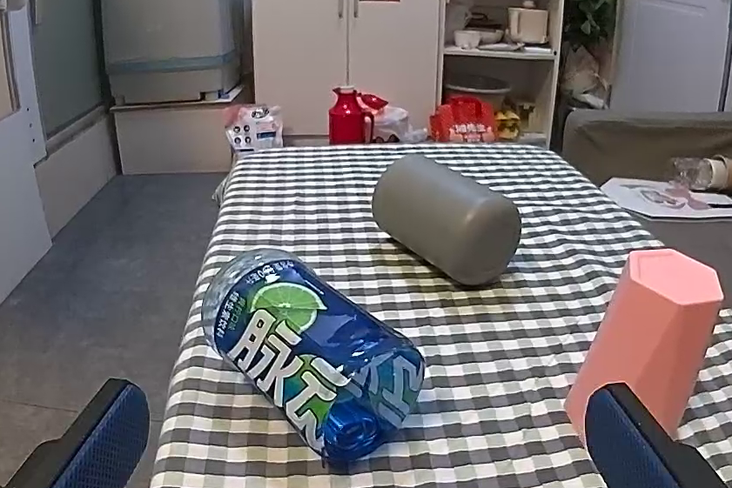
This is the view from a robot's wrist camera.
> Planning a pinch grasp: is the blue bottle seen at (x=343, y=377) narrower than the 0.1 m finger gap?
yep
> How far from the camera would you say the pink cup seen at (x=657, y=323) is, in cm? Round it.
21 cm
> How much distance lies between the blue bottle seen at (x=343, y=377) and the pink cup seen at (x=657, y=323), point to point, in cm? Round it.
14 cm
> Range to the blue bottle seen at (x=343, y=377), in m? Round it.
0.21 m
